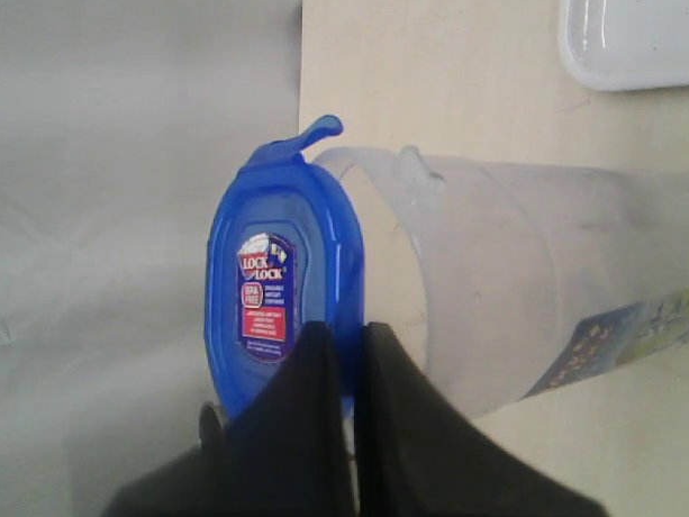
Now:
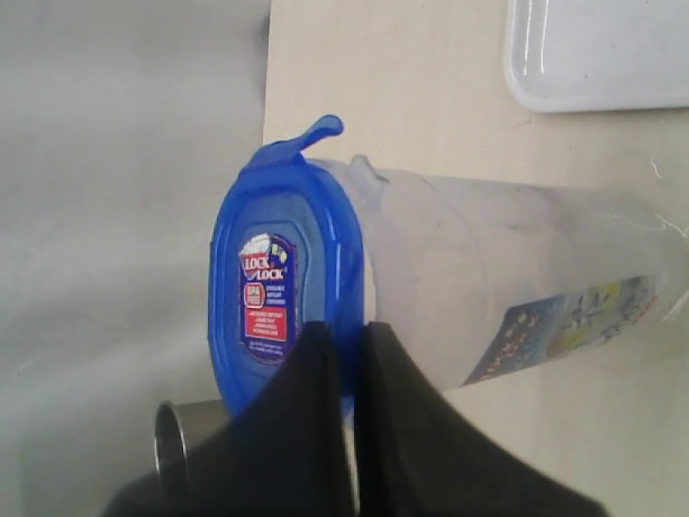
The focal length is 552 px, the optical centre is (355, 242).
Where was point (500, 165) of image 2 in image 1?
[555, 152]
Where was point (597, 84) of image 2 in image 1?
[668, 58]
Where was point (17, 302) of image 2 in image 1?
[61, 304]
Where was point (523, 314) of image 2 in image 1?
[595, 326]
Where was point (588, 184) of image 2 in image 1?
[659, 170]
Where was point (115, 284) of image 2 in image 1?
[155, 284]
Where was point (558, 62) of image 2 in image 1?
[621, 35]
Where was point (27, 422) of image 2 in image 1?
[74, 422]
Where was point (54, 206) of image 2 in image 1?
[93, 207]
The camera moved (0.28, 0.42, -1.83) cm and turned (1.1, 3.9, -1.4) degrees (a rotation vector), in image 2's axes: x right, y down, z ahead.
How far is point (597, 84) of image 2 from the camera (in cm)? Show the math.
Same point in image 1: (668, 58)
Lens distortion: small
Corrected for the turn = (668, 58) rotated by (-1.1, -3.9, 1.4) degrees = (622, 83)
Disparity in x = 622 - 597 = 25 px
Pixels from centre = 622 - 355 = 267 px
Depth = (focal length × move right - pixels from centre × move ahead) / disparity = (552 × 0.28 - 267 × (-1.83)) / 25 = (154.56 - (-488.61)) / 25 = 643.17 / 25 = 25.7 cm
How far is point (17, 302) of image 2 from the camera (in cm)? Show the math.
Same point in image 1: (61, 304)
Lens distortion: small
Corrected for the turn = (61, 304) rotated by (-1.1, -3.9, 1.4) degrees = (8, 309)
Disparity in x = 8 - 17 = -9 px, too small to triangulate
Depth by eye ≈ 49.4 cm
